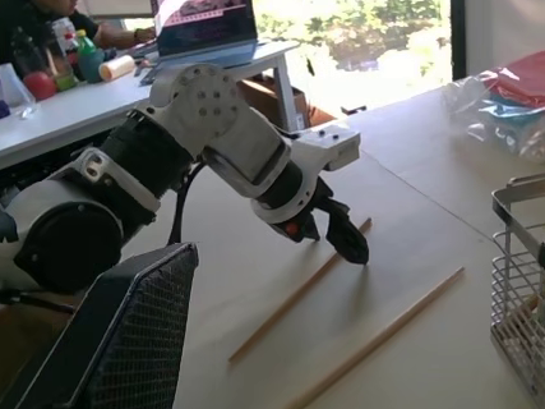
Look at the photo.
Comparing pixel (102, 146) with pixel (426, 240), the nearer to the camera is pixel (102, 146).
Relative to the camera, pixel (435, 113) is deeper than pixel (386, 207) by 0.207 m.
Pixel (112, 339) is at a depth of 0.065 m.
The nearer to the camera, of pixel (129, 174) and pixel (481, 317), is pixel (129, 174).
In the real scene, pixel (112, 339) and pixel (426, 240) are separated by 0.475 m, point to point.
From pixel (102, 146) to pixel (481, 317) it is 0.317 m.
